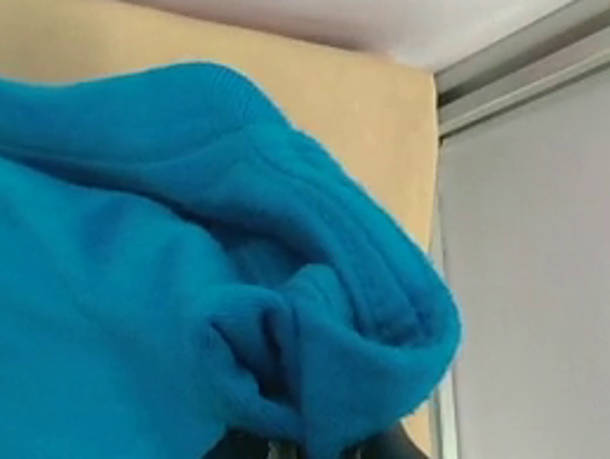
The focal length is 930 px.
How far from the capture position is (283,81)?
39.7 centimetres

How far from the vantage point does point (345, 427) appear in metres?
0.11

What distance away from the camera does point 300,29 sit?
0.43 m

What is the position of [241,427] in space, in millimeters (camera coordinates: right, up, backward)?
(-8, -24, -113)

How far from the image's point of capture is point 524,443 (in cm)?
47.4

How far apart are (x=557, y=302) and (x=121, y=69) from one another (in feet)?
0.79

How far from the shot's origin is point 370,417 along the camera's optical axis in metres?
0.11

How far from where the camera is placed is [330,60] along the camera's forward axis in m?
0.41

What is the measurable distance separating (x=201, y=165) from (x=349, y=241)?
3.6 centimetres

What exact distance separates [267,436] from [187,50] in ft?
0.96

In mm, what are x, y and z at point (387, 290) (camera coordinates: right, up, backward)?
(12, -9, -129)

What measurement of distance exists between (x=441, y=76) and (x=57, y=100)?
35.7 centimetres

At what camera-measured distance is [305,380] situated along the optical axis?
0.365 feet

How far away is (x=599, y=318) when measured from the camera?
43.4 centimetres

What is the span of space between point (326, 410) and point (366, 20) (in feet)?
1.12

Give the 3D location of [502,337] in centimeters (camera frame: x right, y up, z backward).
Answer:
(10.7, -5.8, -49.3)

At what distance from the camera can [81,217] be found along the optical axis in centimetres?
16.9
